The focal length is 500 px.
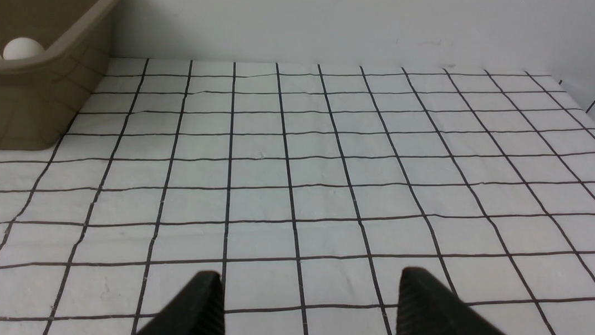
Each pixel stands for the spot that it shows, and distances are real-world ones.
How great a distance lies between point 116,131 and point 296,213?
0.616 feet

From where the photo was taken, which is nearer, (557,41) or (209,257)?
(209,257)

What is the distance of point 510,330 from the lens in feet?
0.960

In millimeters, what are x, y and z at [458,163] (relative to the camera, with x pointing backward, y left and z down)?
(-430, -138, -3)

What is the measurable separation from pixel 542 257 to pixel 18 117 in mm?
395

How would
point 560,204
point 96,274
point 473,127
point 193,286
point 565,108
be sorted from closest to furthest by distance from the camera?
1. point 193,286
2. point 96,274
3. point 560,204
4. point 473,127
5. point 565,108

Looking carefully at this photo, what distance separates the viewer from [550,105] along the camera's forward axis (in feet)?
1.723

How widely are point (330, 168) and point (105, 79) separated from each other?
26.7 cm

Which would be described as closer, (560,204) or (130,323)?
(130,323)

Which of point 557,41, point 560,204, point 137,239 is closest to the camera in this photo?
point 137,239

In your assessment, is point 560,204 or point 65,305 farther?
point 560,204

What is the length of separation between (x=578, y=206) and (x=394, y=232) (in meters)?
0.153

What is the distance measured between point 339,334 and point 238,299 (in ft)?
0.207

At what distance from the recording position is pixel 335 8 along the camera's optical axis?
54.3cm

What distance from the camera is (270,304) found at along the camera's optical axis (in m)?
0.298

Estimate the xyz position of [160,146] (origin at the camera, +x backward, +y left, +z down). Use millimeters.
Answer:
(-428, 117, -18)

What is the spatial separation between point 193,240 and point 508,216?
231 millimetres

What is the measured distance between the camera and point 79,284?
30.3 cm

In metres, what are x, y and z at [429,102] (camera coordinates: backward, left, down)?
(-0.517, -0.135, -0.066)

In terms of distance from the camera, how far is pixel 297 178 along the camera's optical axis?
40.1cm

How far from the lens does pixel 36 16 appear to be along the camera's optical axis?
52.5 cm

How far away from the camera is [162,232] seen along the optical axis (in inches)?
13.51

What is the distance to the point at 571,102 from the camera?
53.4 centimetres
